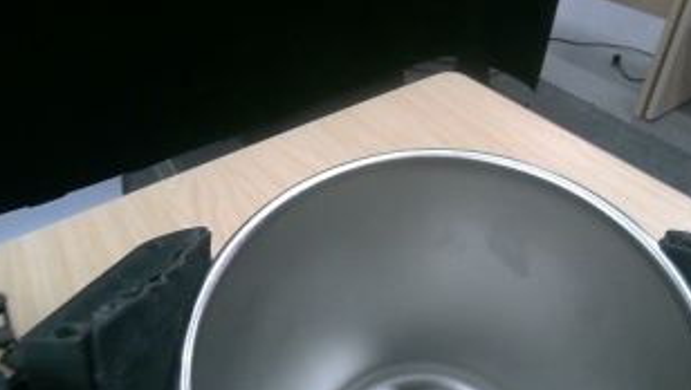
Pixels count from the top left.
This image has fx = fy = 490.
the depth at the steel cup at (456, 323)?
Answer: That's 0.10m.
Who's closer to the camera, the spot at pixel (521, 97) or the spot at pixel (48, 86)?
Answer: Closer: the spot at pixel (48, 86)
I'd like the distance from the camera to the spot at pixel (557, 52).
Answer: Roughly 2.02m.
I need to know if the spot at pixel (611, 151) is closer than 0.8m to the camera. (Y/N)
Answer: N
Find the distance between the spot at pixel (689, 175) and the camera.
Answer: Looks like 1.37m.
